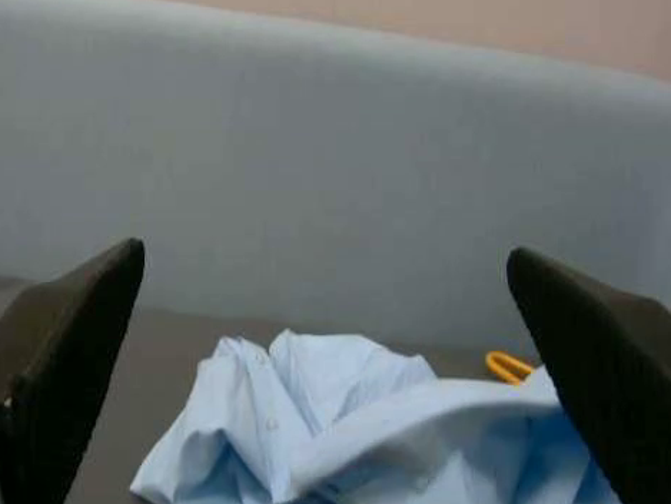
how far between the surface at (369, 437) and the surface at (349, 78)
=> Measured point to point, the surface at (369, 437) and the surface at (349, 78) are 17.9 inches apart.
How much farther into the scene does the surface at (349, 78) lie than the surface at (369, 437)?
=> The depth offset of the surface at (349, 78) relative to the surface at (369, 437) is 12.6 inches.
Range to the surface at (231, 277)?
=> In camera coordinates, the surface at (231, 277) has a depth of 31.0 inches.
